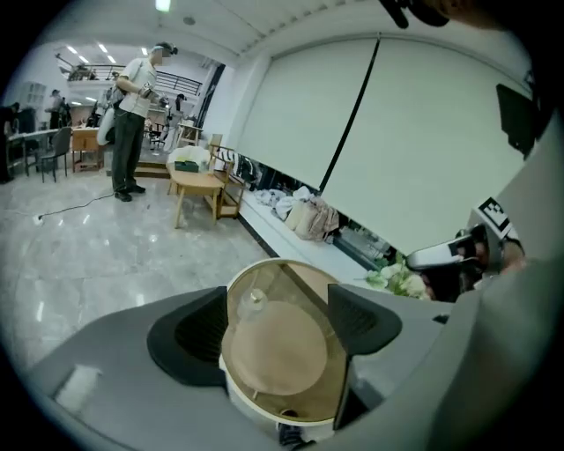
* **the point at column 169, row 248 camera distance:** 0.89 meters
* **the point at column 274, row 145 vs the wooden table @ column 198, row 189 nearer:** the wooden table @ column 198, row 189
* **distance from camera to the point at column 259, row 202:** 1.38 meters
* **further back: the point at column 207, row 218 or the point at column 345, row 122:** the point at column 207, row 218
